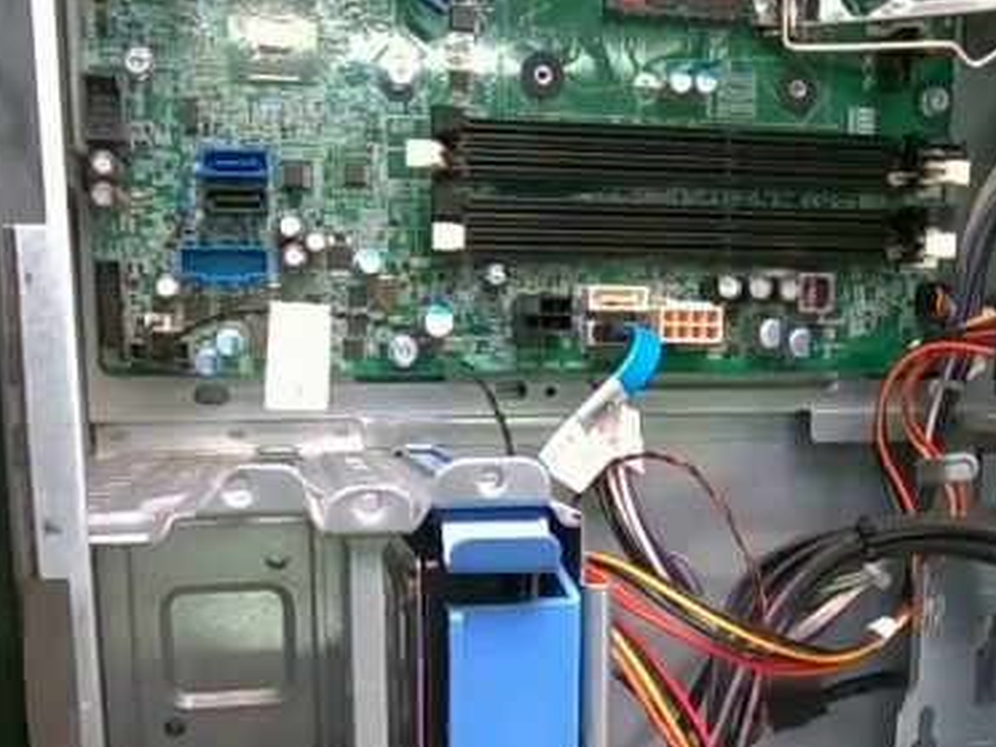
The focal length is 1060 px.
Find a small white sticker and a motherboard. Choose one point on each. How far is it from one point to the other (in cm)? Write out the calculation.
Small white sticker: at (301, 327), depth: about 22.8 cm
Motherboard: at (480, 108), depth: about 28.5 cm
Offset across the image: about 7.9 cm
Depth offset = 28.5 - 22.8 = 5.7 cm
Straight-line distance = sqrt(offset across the image^2 + depth offset^2) = sqrt(7.9^2 + 5.7^2) = 9.7 cm
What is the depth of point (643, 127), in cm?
29.1
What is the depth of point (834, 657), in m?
0.267
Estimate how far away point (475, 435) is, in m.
0.306
